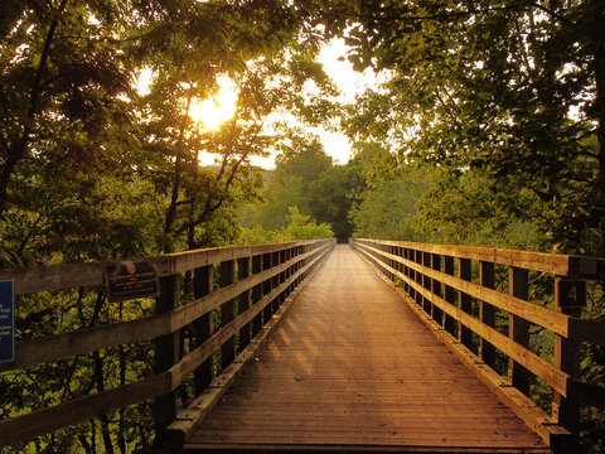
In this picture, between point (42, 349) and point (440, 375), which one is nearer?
point (42, 349)

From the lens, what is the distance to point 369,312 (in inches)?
312

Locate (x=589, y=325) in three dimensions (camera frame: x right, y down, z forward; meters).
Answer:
(1.94, 0.67, 2.67)

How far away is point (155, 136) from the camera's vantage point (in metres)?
10.8

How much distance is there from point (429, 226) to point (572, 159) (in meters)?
3.61

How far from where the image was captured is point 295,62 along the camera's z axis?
16.0 meters

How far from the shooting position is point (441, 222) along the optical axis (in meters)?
7.95

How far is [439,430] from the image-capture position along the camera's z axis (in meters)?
3.15

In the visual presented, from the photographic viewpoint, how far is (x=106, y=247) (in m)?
7.73

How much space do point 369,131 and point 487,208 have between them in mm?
4518

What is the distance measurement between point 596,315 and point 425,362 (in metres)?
1.85

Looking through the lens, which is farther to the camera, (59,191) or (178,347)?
(59,191)

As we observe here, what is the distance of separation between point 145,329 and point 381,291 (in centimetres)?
849

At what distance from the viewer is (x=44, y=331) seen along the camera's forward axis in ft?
26.8

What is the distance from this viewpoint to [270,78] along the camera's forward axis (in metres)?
16.1

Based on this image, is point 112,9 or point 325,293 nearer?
point 112,9

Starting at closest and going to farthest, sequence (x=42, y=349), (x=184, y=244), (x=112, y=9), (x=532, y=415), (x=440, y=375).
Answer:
(x=42, y=349) < (x=532, y=415) < (x=440, y=375) < (x=112, y=9) < (x=184, y=244)

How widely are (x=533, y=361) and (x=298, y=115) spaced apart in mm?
14605

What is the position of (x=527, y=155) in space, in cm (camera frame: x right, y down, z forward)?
(243, -77, 430)

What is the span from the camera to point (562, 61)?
3.95 meters

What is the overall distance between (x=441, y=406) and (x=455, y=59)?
431cm

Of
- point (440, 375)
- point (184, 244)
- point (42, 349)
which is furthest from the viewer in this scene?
point (184, 244)

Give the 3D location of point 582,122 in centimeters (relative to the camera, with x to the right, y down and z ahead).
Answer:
(288, -107, 407)
